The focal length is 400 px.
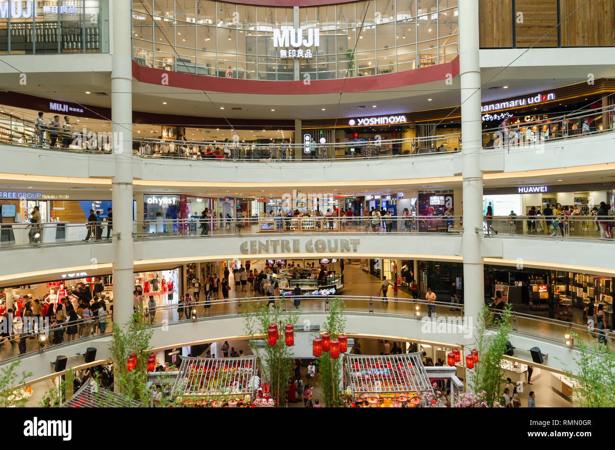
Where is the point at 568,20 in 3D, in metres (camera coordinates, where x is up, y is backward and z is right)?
(9.25, -18.33, 11.84)

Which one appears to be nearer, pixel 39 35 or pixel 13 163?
pixel 13 163

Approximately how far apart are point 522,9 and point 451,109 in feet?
22.7

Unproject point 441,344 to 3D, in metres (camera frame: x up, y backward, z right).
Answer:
(-5.51, -18.62, 6.17)

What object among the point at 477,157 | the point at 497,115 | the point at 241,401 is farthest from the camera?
the point at 497,115

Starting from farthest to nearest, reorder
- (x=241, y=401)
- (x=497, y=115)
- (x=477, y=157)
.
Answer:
(x=497, y=115)
(x=477, y=157)
(x=241, y=401)

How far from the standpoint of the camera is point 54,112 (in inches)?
848

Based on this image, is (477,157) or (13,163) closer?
(13,163)

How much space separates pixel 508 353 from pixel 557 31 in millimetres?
14517

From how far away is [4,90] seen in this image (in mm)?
19844

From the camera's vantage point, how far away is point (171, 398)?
531 inches

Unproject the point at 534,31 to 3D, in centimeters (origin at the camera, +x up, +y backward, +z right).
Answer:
(881, -1848, 1036)

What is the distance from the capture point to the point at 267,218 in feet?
66.8

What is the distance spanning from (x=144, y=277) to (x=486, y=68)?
65.8 ft

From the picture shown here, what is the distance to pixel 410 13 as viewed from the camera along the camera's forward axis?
22.0 metres

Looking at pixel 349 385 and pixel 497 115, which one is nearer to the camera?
pixel 349 385

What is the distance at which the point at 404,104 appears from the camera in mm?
23984

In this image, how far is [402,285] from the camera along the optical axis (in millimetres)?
25094

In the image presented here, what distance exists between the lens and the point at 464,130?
17.9 m

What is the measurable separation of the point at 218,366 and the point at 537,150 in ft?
50.2

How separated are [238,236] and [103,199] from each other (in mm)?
10243

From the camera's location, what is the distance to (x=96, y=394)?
32.8 ft

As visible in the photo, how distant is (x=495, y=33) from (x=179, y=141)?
611 inches
